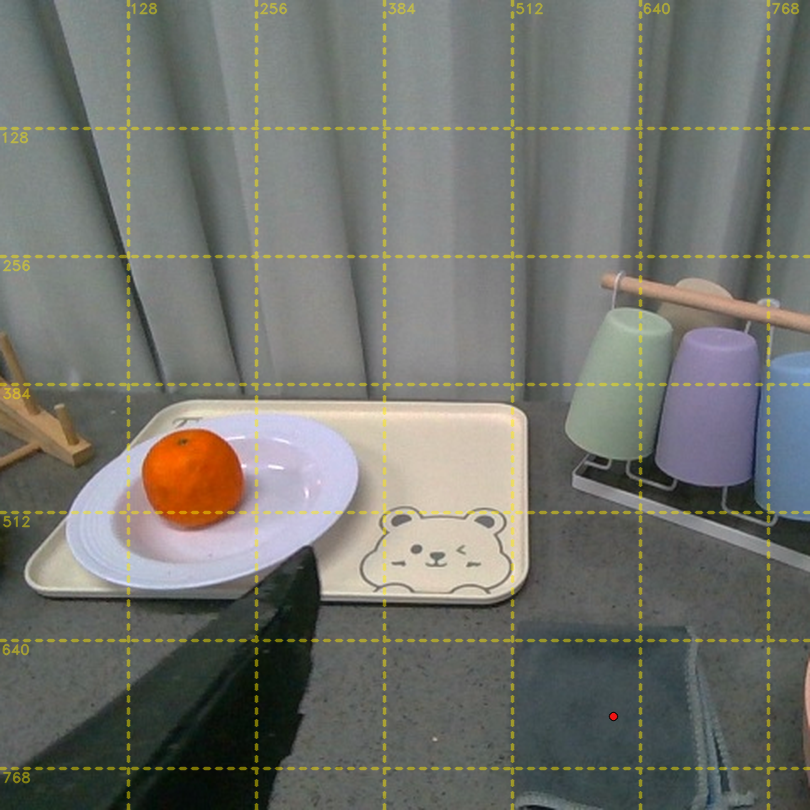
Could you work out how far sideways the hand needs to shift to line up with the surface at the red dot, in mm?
right: 56 mm
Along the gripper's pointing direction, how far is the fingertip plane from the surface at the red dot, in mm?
180 mm
